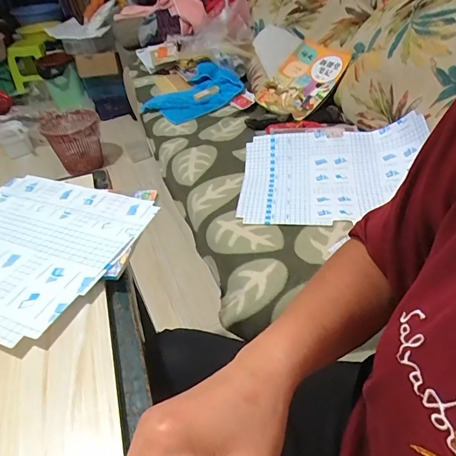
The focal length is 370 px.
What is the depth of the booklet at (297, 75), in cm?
112.0
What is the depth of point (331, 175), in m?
0.75
